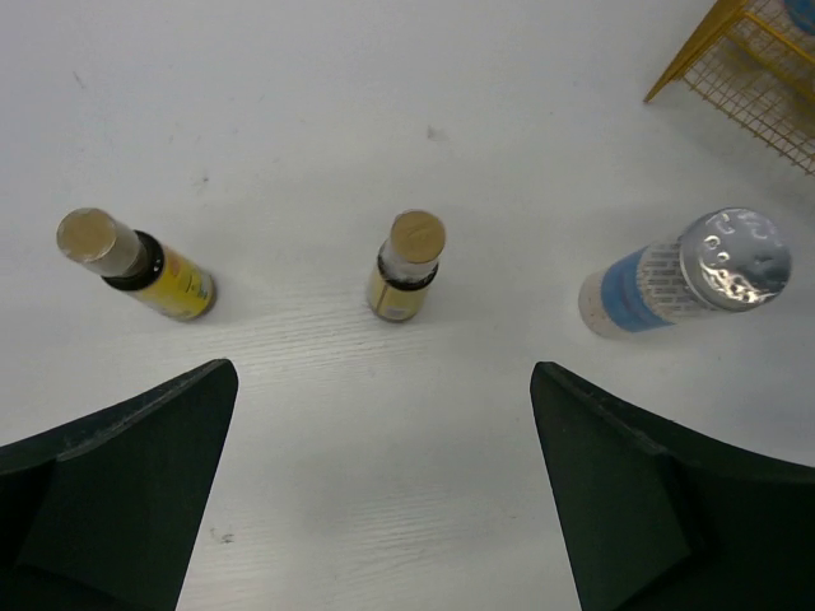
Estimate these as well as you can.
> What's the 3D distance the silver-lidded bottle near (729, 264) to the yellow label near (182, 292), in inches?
About 13 in, straight-line.
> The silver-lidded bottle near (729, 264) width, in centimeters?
Somewhere near 5 cm.
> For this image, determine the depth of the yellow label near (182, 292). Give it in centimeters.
Depth: 32 cm.
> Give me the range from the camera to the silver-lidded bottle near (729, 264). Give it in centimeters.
27 cm.
